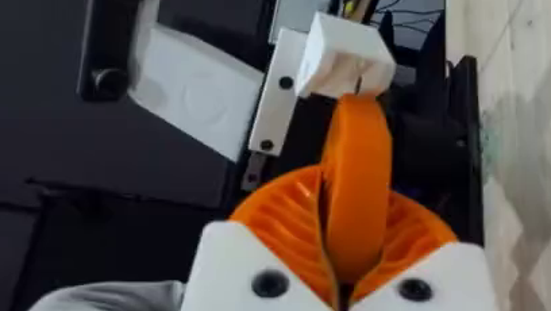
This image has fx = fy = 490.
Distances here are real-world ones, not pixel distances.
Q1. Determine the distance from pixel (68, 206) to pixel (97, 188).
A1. 0.3 feet

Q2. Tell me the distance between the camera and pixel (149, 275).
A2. 5.5 feet

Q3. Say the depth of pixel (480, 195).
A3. 1.3 feet

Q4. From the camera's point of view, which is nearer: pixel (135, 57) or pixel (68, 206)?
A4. pixel (135, 57)

